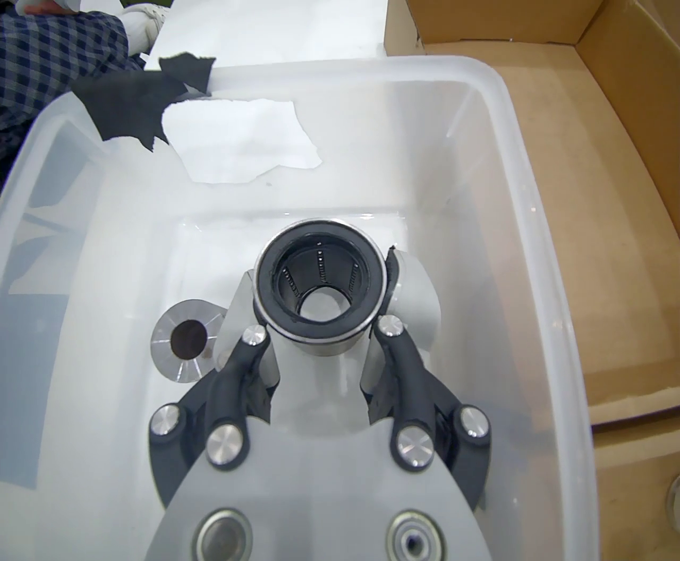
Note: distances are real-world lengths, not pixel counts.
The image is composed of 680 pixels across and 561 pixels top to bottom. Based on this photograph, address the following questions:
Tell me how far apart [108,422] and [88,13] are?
0.550 meters

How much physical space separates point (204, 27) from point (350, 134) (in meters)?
0.304

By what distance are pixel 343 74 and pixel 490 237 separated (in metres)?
0.085

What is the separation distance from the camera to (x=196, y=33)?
27.3 cm

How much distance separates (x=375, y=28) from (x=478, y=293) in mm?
309

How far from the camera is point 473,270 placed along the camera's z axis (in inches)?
4.05

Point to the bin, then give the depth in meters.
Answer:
(510,160), 0.082 meters

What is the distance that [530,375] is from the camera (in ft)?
0.225

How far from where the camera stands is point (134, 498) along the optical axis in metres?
0.143

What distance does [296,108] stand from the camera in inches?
4.34

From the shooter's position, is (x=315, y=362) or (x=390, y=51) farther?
(x=390, y=51)

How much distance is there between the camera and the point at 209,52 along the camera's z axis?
261 millimetres

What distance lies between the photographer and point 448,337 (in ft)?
0.419

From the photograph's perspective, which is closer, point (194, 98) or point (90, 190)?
point (194, 98)

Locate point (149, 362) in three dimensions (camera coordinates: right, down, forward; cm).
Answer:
(-11.7, 6.0, 16.4)

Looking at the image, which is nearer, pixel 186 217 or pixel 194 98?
pixel 194 98

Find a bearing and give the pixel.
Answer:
(321, 266)

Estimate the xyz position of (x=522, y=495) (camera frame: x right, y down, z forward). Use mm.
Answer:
(58, 67, 68)

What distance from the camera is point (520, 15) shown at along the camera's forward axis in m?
0.206
